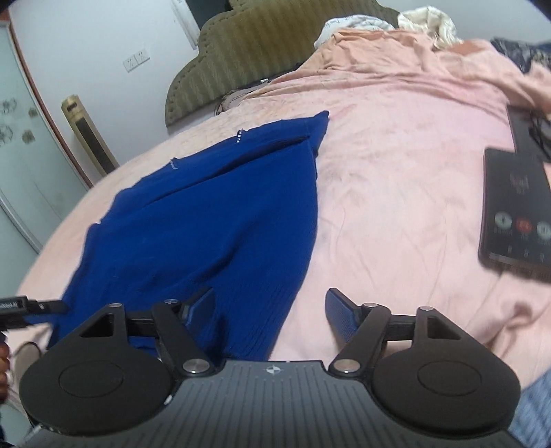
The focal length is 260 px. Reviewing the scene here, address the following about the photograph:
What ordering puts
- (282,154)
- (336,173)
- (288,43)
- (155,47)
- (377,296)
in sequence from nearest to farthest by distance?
1. (377,296)
2. (336,173)
3. (282,154)
4. (155,47)
5. (288,43)

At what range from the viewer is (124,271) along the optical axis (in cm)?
24.6

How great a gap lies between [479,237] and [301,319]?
144 millimetres

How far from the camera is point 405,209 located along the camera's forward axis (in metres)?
0.189

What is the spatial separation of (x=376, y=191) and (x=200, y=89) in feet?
5.113

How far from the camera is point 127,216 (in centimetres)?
37.7

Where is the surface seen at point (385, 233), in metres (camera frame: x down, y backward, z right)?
(0.002, -0.180, 0.084)

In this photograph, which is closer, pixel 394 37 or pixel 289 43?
pixel 394 37

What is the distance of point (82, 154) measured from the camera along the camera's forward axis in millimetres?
1367

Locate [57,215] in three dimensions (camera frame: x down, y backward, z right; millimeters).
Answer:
(-92, -1101, -1255)

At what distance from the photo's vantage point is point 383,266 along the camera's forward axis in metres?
0.162

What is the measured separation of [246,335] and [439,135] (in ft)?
0.973

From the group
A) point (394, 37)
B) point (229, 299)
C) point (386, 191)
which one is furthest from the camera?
point (394, 37)

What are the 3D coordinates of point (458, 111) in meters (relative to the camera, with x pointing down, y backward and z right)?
(-0.173, -0.268, 0.267)

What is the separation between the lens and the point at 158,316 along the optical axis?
81 mm

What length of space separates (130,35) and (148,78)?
14.00 inches

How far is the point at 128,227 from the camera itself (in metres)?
0.343

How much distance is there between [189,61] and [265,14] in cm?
57.5

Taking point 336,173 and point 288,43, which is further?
point 288,43

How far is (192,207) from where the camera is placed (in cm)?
30.8

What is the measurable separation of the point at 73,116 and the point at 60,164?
1.267 ft

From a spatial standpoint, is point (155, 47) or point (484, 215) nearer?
point (484, 215)

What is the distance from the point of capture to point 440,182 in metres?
0.195
